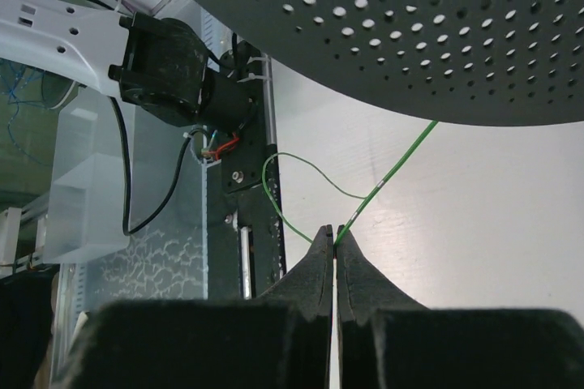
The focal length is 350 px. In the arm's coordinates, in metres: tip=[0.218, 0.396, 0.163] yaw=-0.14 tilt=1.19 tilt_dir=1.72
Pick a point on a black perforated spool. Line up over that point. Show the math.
Black perforated spool: pixel (490, 62)
Going straight down, the gripper lands at: (451, 249)
Gap right in the image ~ 0.076 m
Gap up in the image ~ 0.028 m
Image right, in the arm's axes = (cos(yaw), sin(yaw)) = (cos(-0.14), sin(-0.14)) = (0.990, -0.140)
Image up, in the arm's axes = (-sin(yaw), cos(yaw)) = (0.140, 0.990)
Move = gap right * image right + gap up * image up = 0.076 * (0.990, -0.140) + 0.028 * (0.140, 0.990) = (0.079, 0.017) m
Goal = tip + move = (0.218, 0.396) + (0.079, 0.017) = (0.297, 0.413) m
Length of the move = sqrt(0.079**2 + 0.017**2) = 0.081 m
Lined up before the move (within 0.02 m)? 0.081 >= 0.02, so no
